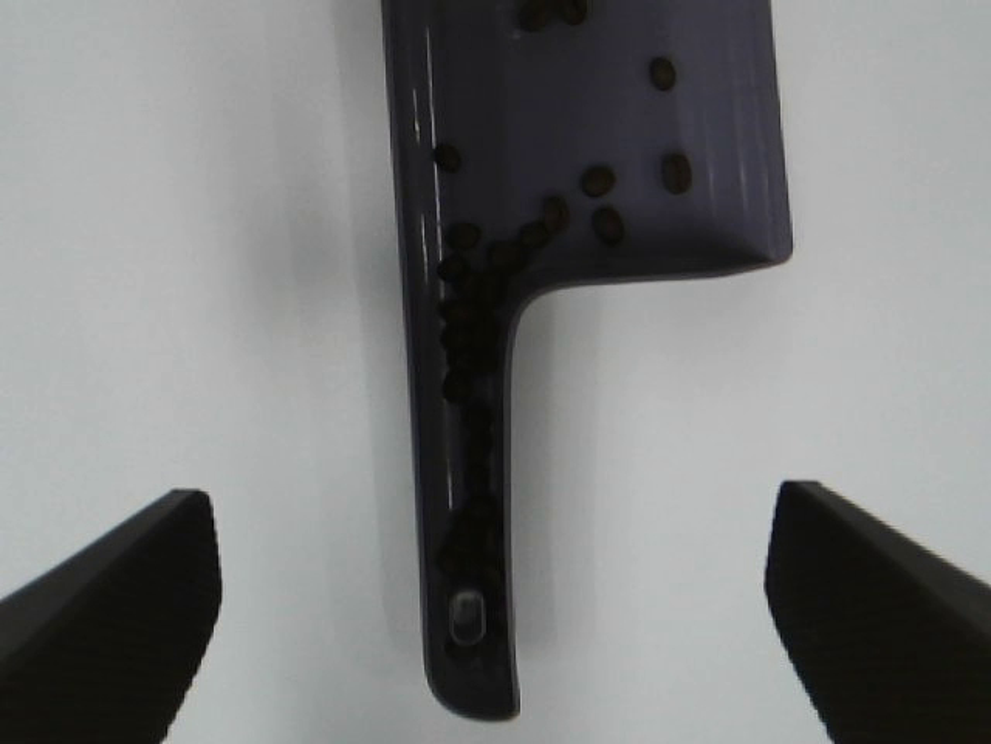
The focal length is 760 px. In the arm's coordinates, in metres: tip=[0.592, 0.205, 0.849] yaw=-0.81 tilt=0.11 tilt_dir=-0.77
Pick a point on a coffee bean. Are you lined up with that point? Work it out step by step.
Coffee bean: pixel (606, 222)
Spot straight below the gripper: (446, 310)
Error right in the picture ≈ 0.047 m
Error up in the picture ≈ 0.027 m
Picture right, in the arm's axes = (cos(yaw), sin(yaw)) = (cos(-0.81), sin(-0.81)) = (0.689, -0.724)
Picture up, in the arm's axes = (-sin(yaw), cos(yaw)) = (0.724, 0.689)
Move = error right * picture right + error up * picture up = 0.047 * (0.689, -0.724) + 0.027 * (0.724, 0.689) = (0.052, -0.015) m
New position = tip + move = (0.592, 0.205) + (0.052, -0.015) = (0.644, 0.190) m
Length of the move = sqrt(0.052^2 + (-0.015)^2) = 0.054 m
Lined up (within 0.02 m)? 0.054 >= 0.02, so no
